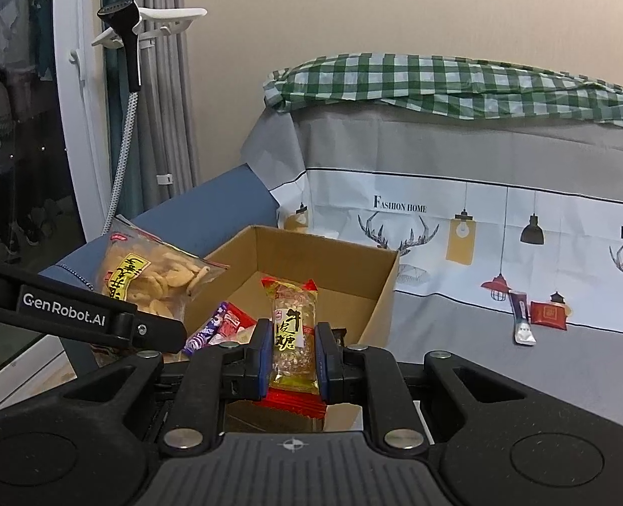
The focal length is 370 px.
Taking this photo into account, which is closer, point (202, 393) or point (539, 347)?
point (202, 393)

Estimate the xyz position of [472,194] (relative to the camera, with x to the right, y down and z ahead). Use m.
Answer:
(0.358, -0.127, 0.775)

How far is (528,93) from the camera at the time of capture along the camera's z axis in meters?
0.687

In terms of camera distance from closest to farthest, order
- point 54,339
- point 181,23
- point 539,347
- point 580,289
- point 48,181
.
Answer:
point 539,347 → point 580,289 → point 181,23 → point 54,339 → point 48,181

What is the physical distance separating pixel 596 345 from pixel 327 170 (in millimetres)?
699

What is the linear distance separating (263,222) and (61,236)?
38.85 inches

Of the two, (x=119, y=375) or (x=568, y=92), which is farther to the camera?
(x=568, y=92)

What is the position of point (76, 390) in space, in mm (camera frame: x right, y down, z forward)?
(-52, 32, 68)

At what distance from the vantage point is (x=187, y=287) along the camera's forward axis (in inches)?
8.12

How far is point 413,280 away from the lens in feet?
2.411

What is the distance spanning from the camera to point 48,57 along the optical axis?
102.1 cm

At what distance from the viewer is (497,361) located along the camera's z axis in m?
0.523

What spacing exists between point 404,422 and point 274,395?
0.059 meters

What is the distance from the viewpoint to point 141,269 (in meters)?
0.193

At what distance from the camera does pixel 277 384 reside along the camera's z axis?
0.377ft

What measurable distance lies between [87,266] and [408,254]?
2.090 ft

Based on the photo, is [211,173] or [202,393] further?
[211,173]

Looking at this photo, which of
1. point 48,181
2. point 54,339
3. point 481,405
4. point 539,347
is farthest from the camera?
point 48,181

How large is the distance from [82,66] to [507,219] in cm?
130.6

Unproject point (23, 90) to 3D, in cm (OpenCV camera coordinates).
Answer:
(-114.4, -64.4, 105.9)

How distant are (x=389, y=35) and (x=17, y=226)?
156.8cm

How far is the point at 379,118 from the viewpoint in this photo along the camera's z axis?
0.821 meters

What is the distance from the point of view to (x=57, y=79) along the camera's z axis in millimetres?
919
